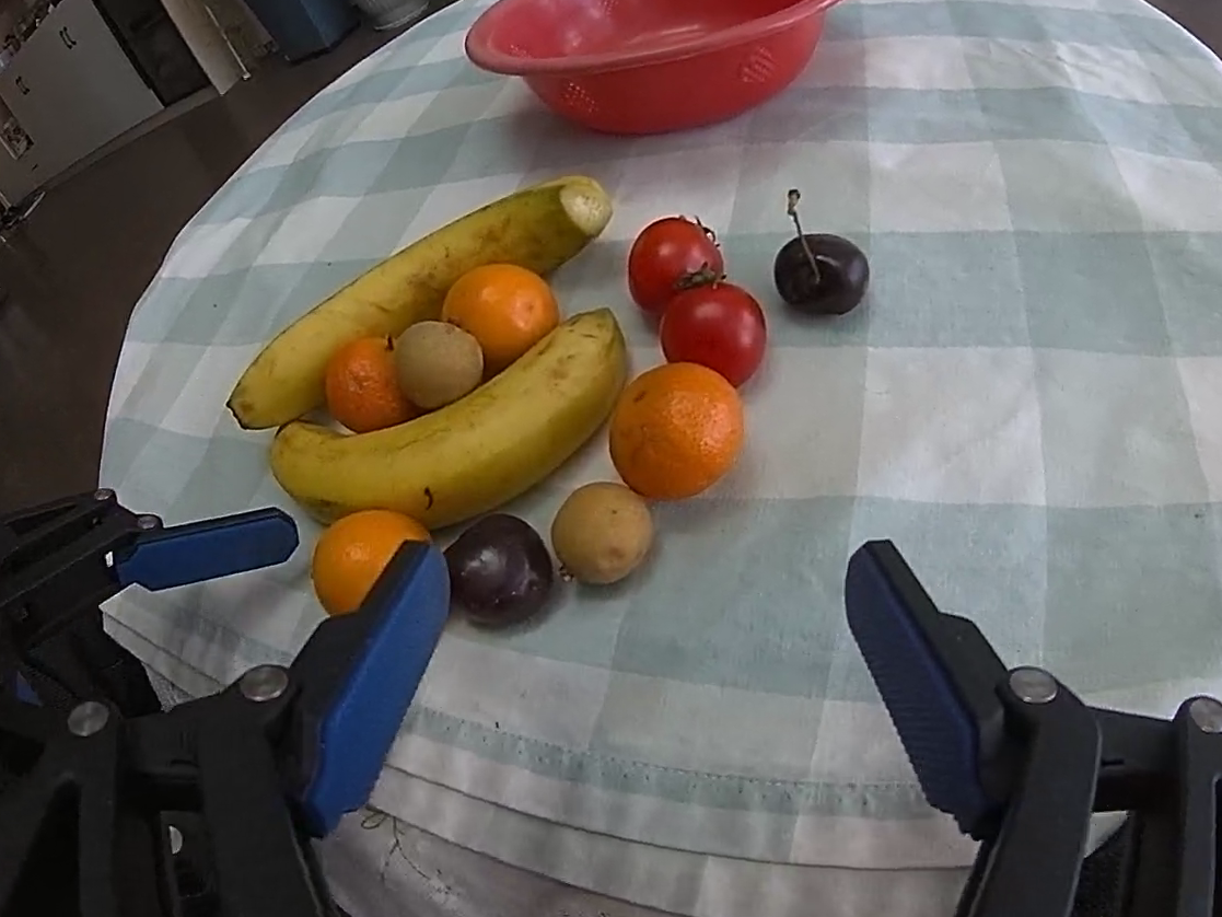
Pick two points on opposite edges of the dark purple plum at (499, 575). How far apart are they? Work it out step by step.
True size ≈ 2.8 cm
Edges: (474, 524), (523, 622)
Size in pixels = √((523 - 474)² + (622 - 524)²) = 110 px
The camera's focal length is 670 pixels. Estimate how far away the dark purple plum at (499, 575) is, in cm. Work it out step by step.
Distance from the camera = focal length × true size / size in pixels = 670 × 2.8 / 110 = 17.1 cm
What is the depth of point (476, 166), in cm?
32.4
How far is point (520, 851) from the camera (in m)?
0.13
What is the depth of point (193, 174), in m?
1.92
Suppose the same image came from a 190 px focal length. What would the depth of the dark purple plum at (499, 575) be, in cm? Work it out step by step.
Distance from the camera = focal length × true size / size in pixels = 190 × 2.8 / 110 = 4.8 cm
